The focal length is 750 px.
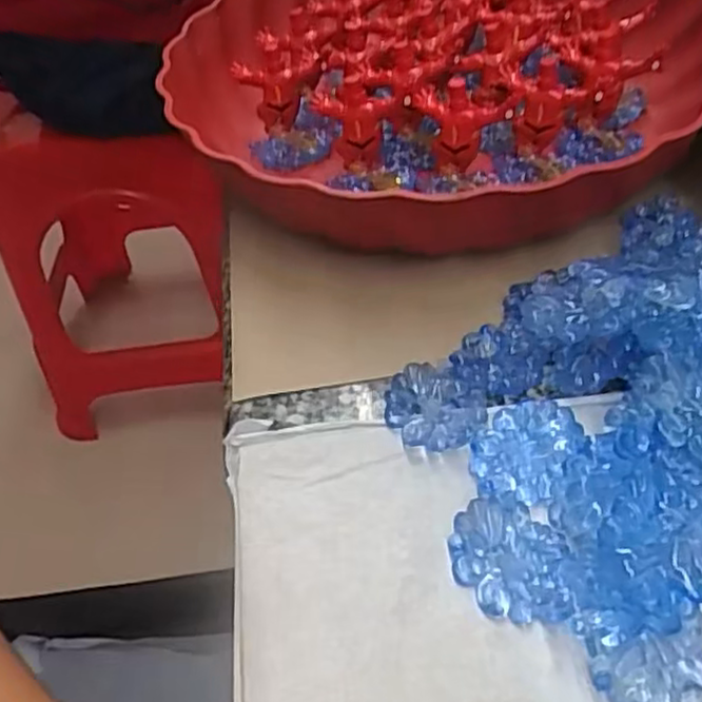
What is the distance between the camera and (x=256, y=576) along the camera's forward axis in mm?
216

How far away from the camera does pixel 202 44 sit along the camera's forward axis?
1.192 ft

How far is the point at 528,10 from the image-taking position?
344 mm

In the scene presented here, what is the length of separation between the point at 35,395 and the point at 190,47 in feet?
3.221

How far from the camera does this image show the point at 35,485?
1.277m

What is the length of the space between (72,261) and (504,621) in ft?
4.453

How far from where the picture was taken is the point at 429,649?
20.1cm

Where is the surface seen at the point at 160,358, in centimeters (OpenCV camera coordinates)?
(-28.2, 1.2, 111.6)

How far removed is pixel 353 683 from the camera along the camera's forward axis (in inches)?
7.72

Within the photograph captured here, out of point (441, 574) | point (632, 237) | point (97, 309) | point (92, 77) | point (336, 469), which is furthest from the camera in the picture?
point (97, 309)

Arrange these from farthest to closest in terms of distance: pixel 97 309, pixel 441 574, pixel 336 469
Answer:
pixel 97 309 > pixel 336 469 > pixel 441 574

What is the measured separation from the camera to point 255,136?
359 mm

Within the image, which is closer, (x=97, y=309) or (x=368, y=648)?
(x=368, y=648)

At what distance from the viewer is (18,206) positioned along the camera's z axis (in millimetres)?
986

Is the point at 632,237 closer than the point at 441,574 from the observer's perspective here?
No

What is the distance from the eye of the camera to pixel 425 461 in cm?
23.6

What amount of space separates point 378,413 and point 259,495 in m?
0.047

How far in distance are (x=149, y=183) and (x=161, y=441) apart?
0.462m

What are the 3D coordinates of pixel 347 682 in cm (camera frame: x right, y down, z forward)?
(-0.1, 8.6, 19.6)

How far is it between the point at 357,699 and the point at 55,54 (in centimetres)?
80.0

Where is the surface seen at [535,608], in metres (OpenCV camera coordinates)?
(0.050, 0.069, 0.202)

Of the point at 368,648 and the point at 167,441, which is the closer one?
the point at 368,648

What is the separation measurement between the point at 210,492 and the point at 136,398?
0.682 ft
